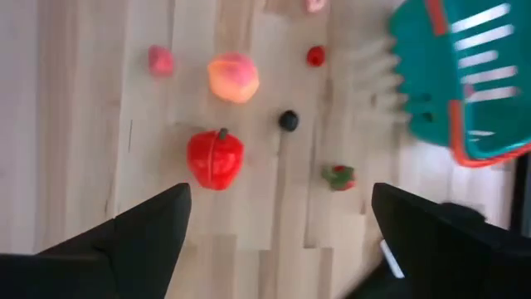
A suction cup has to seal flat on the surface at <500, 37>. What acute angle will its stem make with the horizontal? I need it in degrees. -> 8 degrees.
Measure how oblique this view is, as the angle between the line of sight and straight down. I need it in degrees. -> 16 degrees.
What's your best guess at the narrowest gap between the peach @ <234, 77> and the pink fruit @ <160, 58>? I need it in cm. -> 3.8 centimetres.
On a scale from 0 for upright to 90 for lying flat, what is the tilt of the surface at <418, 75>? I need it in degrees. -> 13 degrees.
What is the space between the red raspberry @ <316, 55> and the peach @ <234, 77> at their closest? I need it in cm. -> 7.6 centimetres.
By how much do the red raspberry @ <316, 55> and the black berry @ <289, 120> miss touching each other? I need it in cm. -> 6.4 centimetres.
